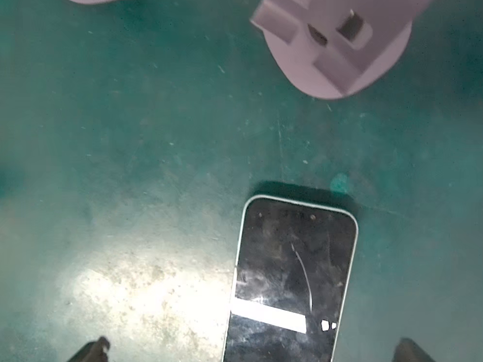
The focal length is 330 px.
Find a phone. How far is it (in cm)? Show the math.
Pixel: (296, 250)
Endpoints: (231, 304), (338, 324)
Span in pixels = sqrt((338 - 231)^2 + (324 - 304)^2) = 109 px
Actual span ≈ 7.0 cm
Depth = focal length * actual span / span in pixels = 330 * 7.0 / 109 = 21.2 cm
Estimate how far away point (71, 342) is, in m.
0.239
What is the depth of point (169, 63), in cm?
21.0
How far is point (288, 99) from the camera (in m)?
0.206
